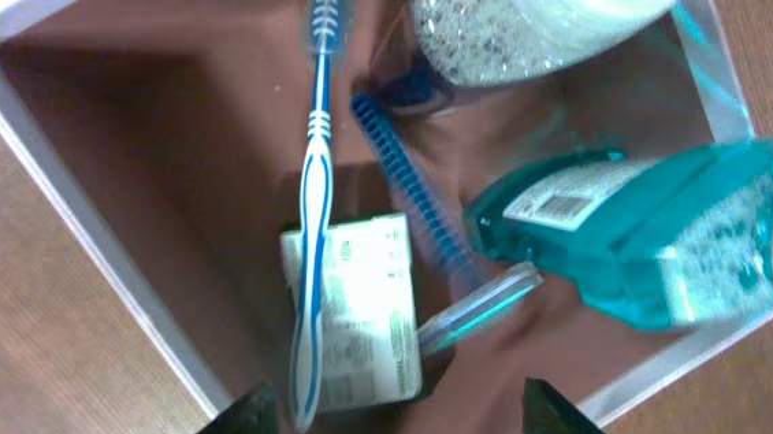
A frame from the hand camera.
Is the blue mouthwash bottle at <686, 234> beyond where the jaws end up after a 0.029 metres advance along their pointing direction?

No.

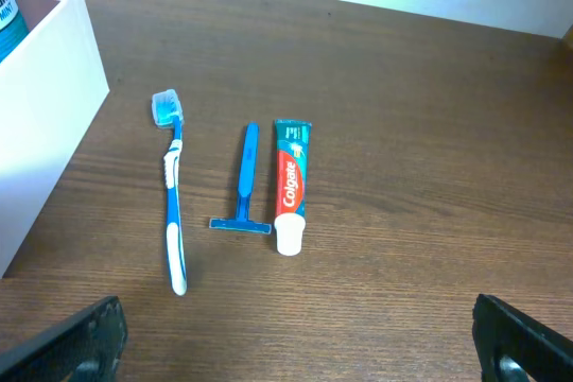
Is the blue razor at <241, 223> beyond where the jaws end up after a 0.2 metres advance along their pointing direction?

No.

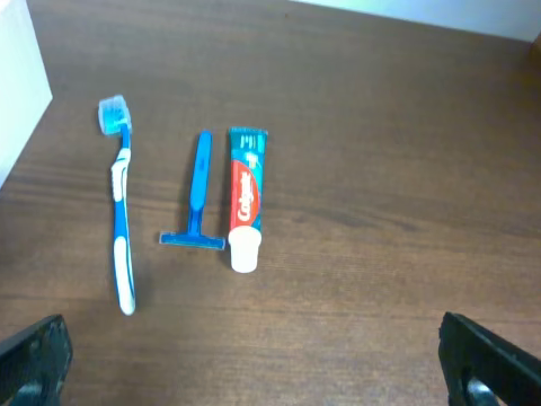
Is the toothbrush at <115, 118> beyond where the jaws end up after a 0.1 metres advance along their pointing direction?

Yes.

